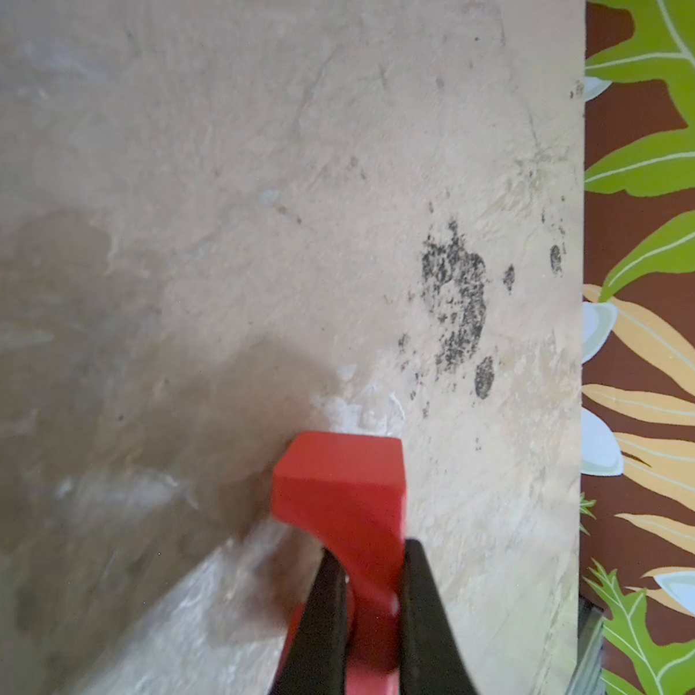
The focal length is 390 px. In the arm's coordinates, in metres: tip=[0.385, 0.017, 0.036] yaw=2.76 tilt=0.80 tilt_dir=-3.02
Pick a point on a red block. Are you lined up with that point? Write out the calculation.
Red block: pixel (346, 511)
Spot straight below the gripper: (294, 520)
Gap right in the image ≈ -0.007 m, ignoring height (the point only appears right of the landing spot because of the viewpoint)
Gap up in the image ≈ 0.018 m
Image right, in the arm's axes = (cos(yaw), sin(yaw)) = (cos(2.76), sin(2.76)) = (-0.928, 0.372)
Image up, in the arm's axes = (-sin(yaw), cos(yaw)) = (-0.372, -0.928)
Move = gap right · image right + gap up · image up = -0.007 · (-0.928, 0.372) + 0.018 · (-0.372, -0.928) = (0.000, -0.019) m
Target = tip + move = (0.385, 0.017) + (0.000, -0.019) = (0.385, -0.002) m
Length of the move = √(0.000² + (-0.019)²) = 0.019 m
Lined up (within 0.02 m)? 0.019 < 0.02, so yes
